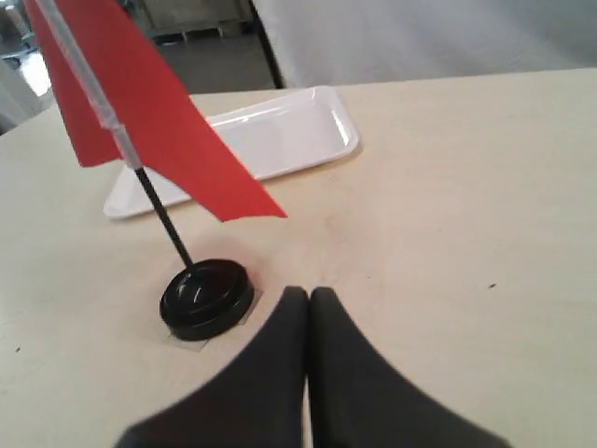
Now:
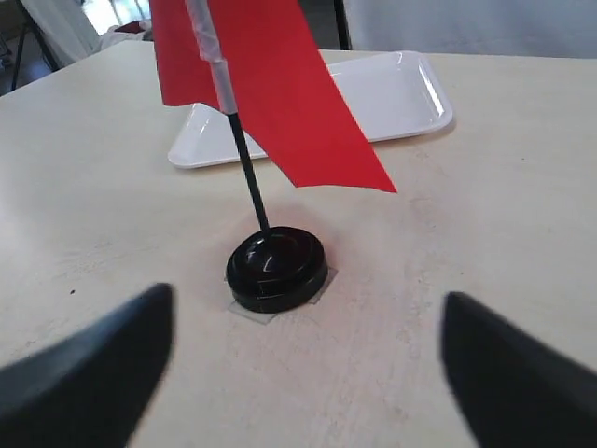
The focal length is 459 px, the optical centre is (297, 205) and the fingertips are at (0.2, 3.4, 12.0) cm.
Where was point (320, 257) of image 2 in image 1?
[244, 281]
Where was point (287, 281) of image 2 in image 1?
[215, 307]
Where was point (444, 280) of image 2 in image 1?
[354, 285]
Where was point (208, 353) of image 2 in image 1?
[147, 386]
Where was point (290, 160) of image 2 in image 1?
[209, 200]
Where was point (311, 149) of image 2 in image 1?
[219, 188]
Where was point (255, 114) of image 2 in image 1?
[167, 164]
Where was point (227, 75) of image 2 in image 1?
[126, 138]
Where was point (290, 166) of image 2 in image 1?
[211, 205]
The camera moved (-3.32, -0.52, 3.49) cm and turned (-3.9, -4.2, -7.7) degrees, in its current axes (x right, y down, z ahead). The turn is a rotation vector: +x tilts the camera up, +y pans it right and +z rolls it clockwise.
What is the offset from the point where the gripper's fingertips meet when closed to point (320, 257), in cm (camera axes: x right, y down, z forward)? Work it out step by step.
Match in image 1: (244, 281)
Lens distortion: small
Corrected for the turn = (244, 281) rotated by (3.9, 4.2, 7.7) degrees = (271, 244)
Parallax in x = 271 - 320 = -49 px
Pixels from centre = 271 - 297 = -26 px
Depth = (focal length × move right - pixels from centre × move ahead) / parallax = (459 × (-3.32) - (-26) × 3.49) / (-49) = (-1523.88 - (-90.74)) / (-49) = -1433.14 / (-49) = 29.2 cm
Right of the camera = (x - centre x) × depth / focal length = (320 - 297) × 29.2 / 459 = 1.5 cm
Down from the camera = (y - centre y) × depth / focal length = (257 - 205) × 29.2 / 459 = 3.3 cm
From the fingertips = (right, down, depth) - fingertips = (1.5, 3.3, 29.2) - (0.2, 3.4, 12.0) = (1.3, -0.1, 17.2) cm
Would closing now pinch that exact spot? no
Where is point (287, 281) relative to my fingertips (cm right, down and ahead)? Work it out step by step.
Match in image 1: (215, 307)
Lens distortion: small
Corrected for the turn = (215, 307) rotated by (3.9, 4.2, 7.7) degrees = (239, 264)
Parallax in x = 239 - 287 = -48 px
Pixels from centre = 239 - 297 = -58 px
Depth = (focal length × move right - pixels from centre × move ahead) / parallax = (459 × (-3.32) - (-58) × 3.49) / (-48) = (-1523.88 - (-202.42)) / (-48) = -1321.46 / (-48) = 27.5 cm
Right of the camera = (x - centre x) × depth / focal length = (287 - 297) × 27.5 / 459 = -0.6 cm
Down from the camera = (y - centre y) × depth / focal length = (281 - 205) × 27.5 / 459 = 4.6 cm
From the fingertips = (right, down, depth) - fingertips = (-0.6, 4.6, 27.5) - (0.2, 3.4, 12.0) = (-0.8, 1.2, 15.5) cm
Would closing now pinch that exact spot? no
